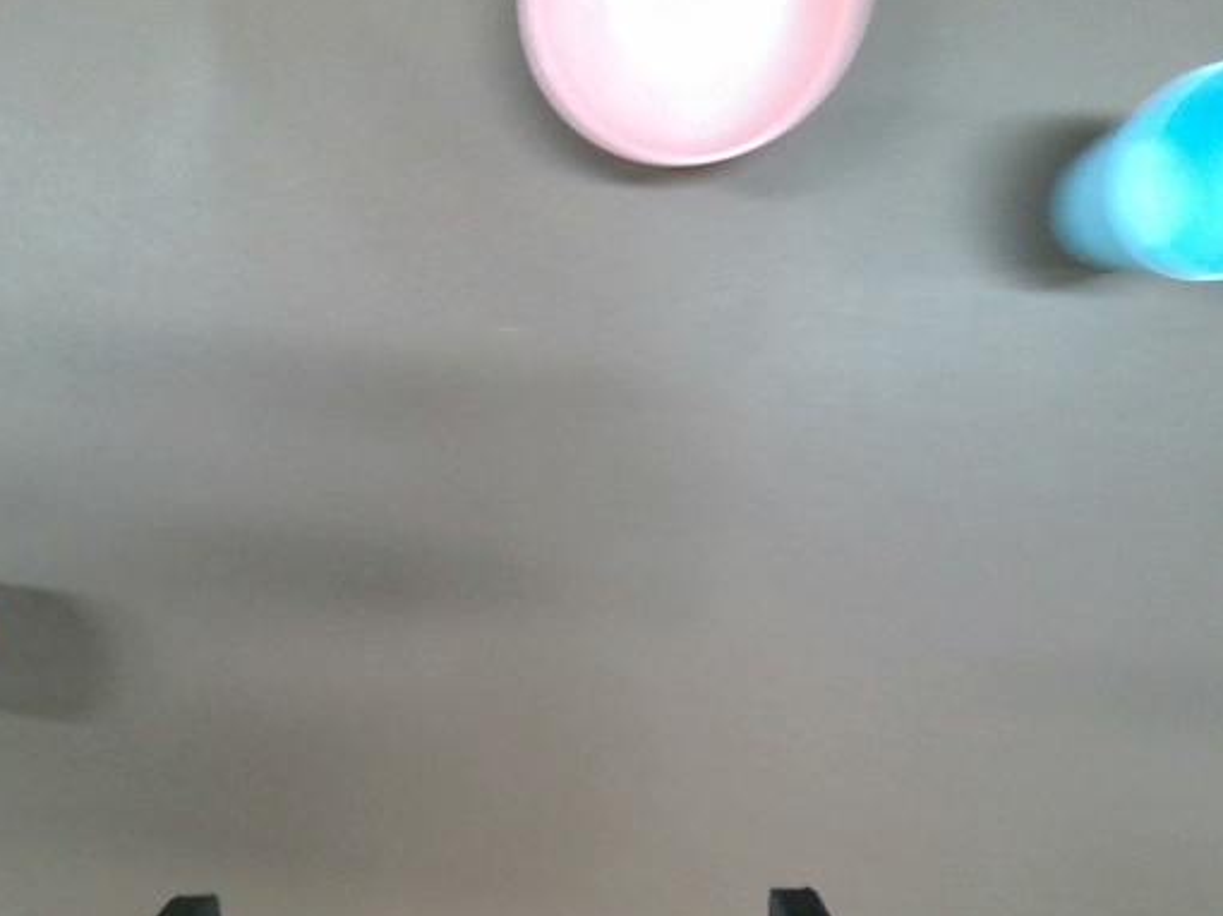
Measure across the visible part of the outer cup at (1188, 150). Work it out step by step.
True size ~ 7.4 cm
Edges: (1188, 75), (1188, 279)
Size in pixels = 279 - 75 = 204 px
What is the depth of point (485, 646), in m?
0.501
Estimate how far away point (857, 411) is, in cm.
45.1
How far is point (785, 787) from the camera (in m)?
0.503
